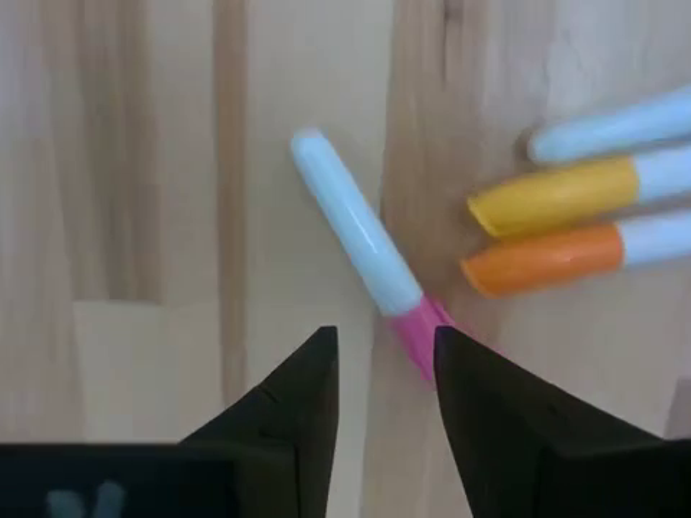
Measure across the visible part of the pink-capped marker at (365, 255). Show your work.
Real size ~ 1.2 cm
Endpoints: (352, 265), (391, 239)
Size in the image = sqrt((391 - 352)**2 + (265 - 239)**2) = 47 px
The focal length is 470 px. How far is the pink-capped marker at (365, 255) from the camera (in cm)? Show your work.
Depth = focal length * real size / size in the image = 470 * 1.2 / 47 = 12.0 cm
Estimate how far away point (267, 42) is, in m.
0.117
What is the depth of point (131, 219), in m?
0.130
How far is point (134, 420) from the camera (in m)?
0.148
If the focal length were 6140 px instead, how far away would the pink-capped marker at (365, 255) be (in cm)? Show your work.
Depth = focal length * real size / size in the image = 6140 * 1.2 / 47 = 156.8 cm
